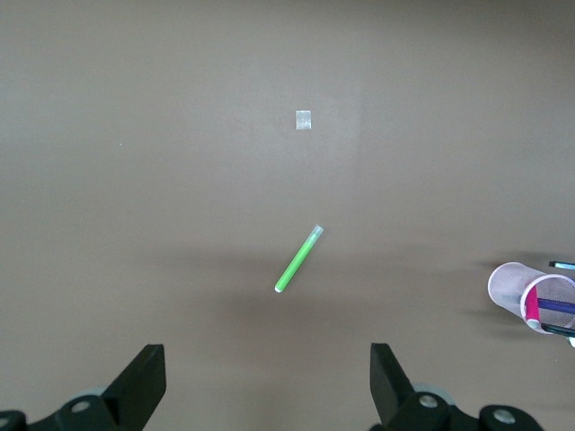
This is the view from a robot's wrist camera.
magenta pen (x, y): (x=533, y=306)
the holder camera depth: 0.533 m.
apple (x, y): No apple in view.
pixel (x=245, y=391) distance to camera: 0.617 m.
